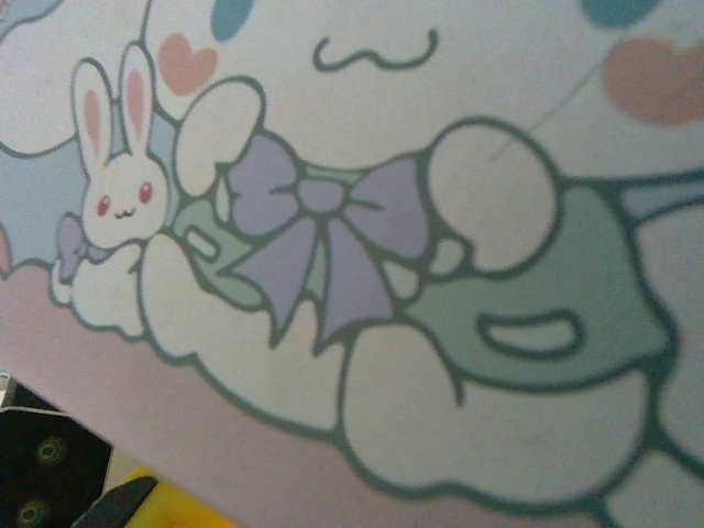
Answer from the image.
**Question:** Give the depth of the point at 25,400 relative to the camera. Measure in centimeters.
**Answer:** 13.8 centimeters

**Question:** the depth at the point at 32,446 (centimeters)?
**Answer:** 13.4 centimeters

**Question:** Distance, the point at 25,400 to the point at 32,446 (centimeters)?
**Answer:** 1.5 centimeters

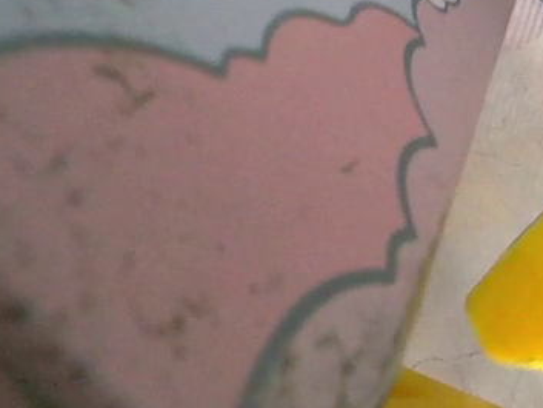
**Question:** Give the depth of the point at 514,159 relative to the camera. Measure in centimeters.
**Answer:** 29.9 centimeters

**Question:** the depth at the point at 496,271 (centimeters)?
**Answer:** 13.4 centimeters

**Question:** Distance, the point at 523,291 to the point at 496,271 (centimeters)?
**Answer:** 0.7 centimeters

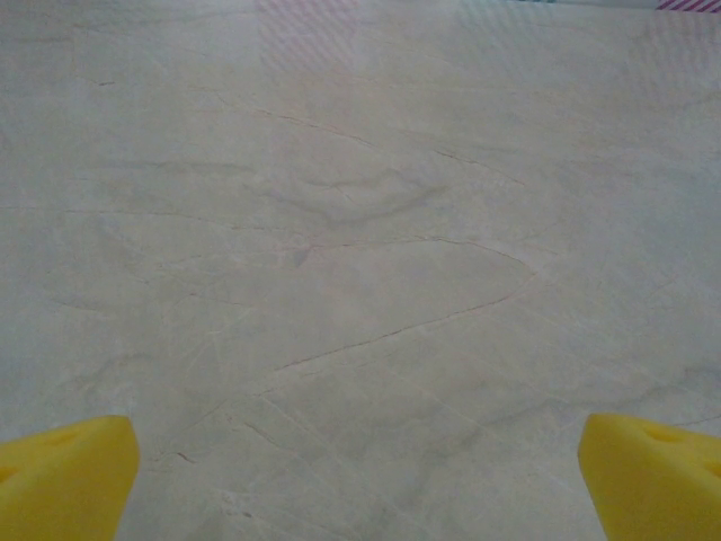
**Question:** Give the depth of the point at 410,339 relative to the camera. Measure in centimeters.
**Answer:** 17.1 centimeters

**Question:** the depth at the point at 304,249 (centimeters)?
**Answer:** 19.4 centimeters

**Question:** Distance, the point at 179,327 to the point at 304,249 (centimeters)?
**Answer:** 6.1 centimeters

